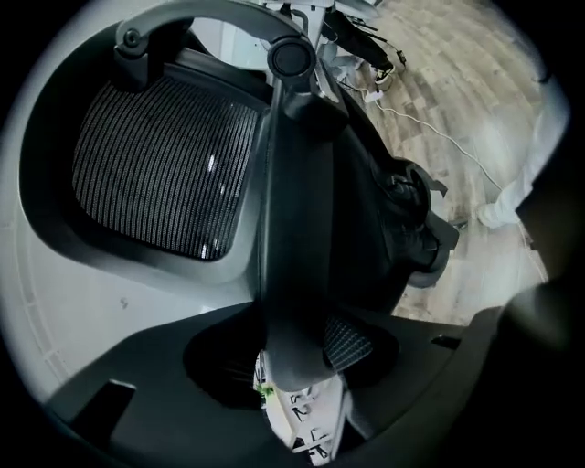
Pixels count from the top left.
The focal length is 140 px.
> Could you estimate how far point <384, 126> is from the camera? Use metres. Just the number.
0.906
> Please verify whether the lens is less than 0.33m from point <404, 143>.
no
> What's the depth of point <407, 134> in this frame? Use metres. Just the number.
0.741
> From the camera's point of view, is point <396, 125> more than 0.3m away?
yes
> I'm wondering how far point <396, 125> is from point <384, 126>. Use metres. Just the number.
0.124
